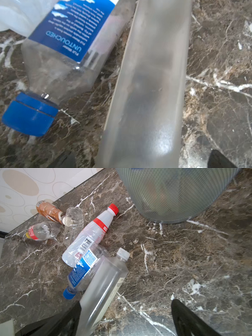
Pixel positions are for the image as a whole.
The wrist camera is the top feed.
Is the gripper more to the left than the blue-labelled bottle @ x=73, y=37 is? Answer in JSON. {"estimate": false}
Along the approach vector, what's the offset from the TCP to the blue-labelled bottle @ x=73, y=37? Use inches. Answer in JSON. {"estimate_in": 1.9}
